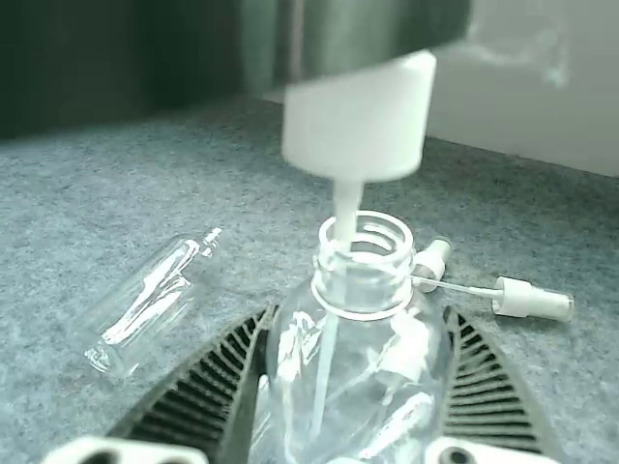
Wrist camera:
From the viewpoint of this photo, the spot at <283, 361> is 11.1 centimeters away.
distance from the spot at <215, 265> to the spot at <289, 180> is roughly 12.7 centimeters
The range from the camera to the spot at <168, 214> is 36.7 centimeters.
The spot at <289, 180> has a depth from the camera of 40.6 centimeters.
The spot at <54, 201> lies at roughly 38.7 centimeters from the camera.
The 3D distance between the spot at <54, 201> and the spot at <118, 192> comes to 5.4 centimeters.
